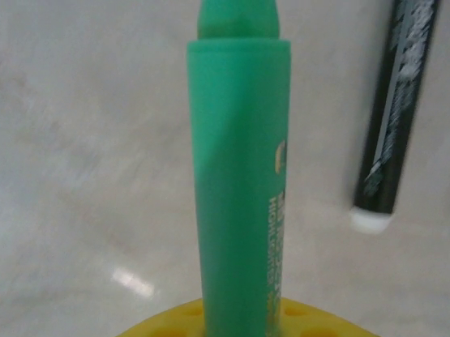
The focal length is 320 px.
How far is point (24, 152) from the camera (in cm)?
12.7
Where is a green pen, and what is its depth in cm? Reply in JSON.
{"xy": [238, 185], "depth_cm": 7.0}
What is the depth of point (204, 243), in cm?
7.9
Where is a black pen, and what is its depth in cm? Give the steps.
Position in the image: (392, 121)
Edge pixels: (372, 109), (413, 117)
Span in pixels = √((413 - 372)² + (117 - 109)²) = 42 px
True span ≈ 1.4 cm
Depth = focal length · true span / span in pixels = 320 · 1.4 / 42 = 10.7 cm
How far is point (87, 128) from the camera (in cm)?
12.5
